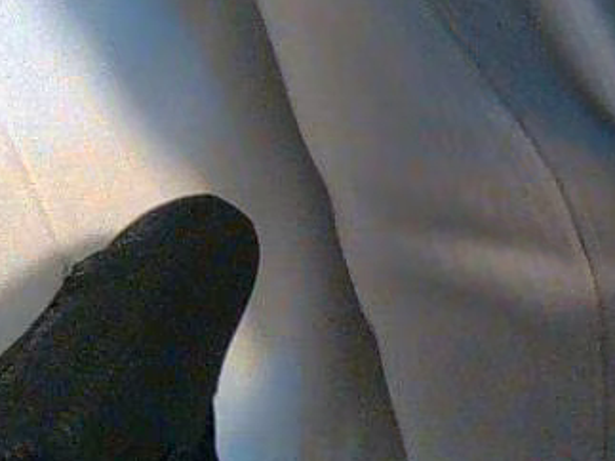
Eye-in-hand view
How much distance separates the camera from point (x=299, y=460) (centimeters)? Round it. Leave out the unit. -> 15
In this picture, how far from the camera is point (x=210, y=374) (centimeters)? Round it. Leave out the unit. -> 9
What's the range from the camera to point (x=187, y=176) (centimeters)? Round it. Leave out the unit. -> 14
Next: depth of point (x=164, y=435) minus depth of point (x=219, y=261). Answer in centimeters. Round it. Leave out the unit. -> -2
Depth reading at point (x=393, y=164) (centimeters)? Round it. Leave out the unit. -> 11
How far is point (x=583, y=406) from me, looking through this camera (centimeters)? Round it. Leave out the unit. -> 10
